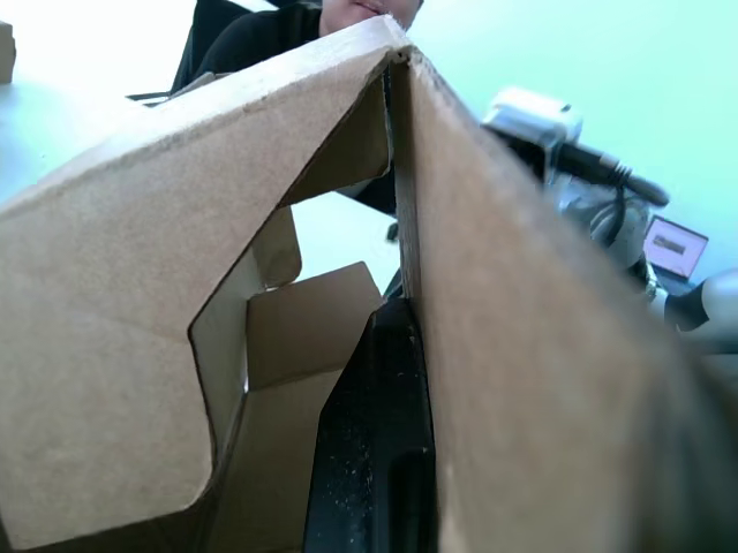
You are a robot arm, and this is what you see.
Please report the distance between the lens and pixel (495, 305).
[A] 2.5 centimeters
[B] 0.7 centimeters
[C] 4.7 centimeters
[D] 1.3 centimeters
[C] 4.7 centimeters
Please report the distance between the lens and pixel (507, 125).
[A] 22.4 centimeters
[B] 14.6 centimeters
[A] 22.4 centimeters
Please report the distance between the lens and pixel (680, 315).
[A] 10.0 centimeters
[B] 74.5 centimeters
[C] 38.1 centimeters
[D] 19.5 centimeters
[C] 38.1 centimeters
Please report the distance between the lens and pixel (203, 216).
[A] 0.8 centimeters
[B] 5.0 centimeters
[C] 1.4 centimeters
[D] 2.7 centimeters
[B] 5.0 centimeters
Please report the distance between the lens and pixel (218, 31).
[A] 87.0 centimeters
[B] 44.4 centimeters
[A] 87.0 centimeters
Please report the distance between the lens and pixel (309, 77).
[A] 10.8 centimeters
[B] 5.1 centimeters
[B] 5.1 centimeters
